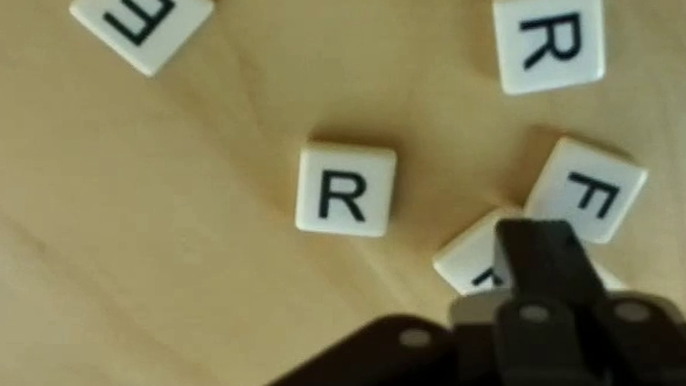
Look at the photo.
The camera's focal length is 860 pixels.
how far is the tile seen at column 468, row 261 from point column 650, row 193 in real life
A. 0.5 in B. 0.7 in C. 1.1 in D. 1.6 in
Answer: D
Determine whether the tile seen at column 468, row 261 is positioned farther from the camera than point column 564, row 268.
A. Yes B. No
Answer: A
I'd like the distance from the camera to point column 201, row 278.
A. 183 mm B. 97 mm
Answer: A
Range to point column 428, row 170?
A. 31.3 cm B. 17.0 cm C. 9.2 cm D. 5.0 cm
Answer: B
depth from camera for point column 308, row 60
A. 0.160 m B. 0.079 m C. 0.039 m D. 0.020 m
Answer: A
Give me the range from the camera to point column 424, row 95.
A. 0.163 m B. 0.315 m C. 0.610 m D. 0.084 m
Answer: A
